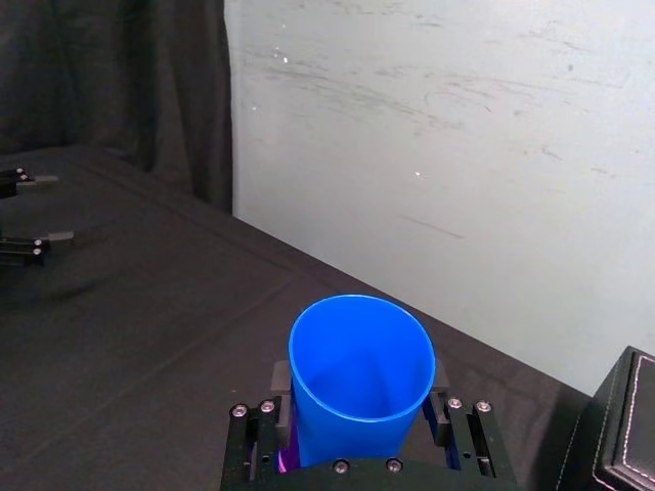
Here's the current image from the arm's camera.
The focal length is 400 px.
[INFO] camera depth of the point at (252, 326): 41.3 cm
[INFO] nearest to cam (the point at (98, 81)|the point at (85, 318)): the point at (85, 318)
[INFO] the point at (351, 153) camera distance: 78.2 cm
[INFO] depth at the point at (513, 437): 33.4 cm
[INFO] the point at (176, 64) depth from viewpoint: 81.3 cm
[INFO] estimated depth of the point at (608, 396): 27.6 cm
